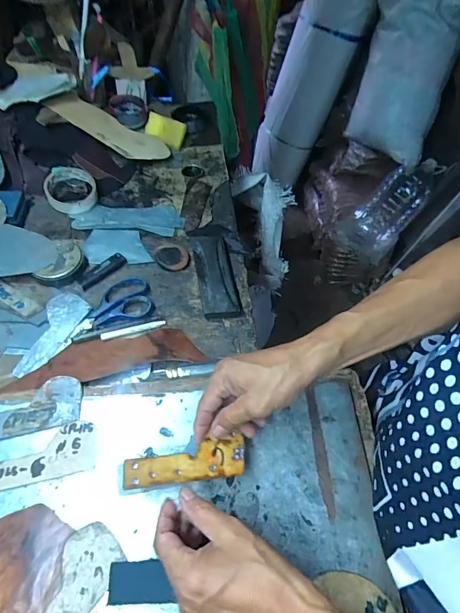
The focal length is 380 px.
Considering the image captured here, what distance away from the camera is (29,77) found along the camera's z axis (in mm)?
833

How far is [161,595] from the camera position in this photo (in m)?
0.346

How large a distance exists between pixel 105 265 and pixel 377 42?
139.0 centimetres

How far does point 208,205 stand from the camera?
71.1 cm

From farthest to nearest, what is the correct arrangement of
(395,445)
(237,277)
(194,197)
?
(194,197) > (237,277) > (395,445)

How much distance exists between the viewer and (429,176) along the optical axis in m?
1.542

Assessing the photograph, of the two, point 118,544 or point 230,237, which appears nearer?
point 118,544

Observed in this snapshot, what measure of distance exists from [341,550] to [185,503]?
0.163 m

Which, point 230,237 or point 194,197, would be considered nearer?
point 230,237

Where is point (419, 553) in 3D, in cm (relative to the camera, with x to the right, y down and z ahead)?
(15.0, 19.5, 30.2)

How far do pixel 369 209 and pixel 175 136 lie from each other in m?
1.000

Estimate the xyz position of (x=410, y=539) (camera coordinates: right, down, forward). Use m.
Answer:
(0.146, 0.188, 0.309)

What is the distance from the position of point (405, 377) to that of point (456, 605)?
0.206 meters

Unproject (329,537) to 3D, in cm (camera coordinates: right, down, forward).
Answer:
(9.7, 22.6, 37.5)

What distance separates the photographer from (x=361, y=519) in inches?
15.05

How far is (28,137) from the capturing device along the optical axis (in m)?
0.710

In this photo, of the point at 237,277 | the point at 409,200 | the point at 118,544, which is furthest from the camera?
the point at 409,200

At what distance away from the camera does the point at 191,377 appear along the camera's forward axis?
0.469 m

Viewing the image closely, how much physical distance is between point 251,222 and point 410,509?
0.905 m

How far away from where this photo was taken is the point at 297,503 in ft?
1.279

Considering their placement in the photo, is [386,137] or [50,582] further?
[386,137]

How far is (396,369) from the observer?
21.07 inches

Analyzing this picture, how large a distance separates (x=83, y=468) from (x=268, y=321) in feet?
4.143
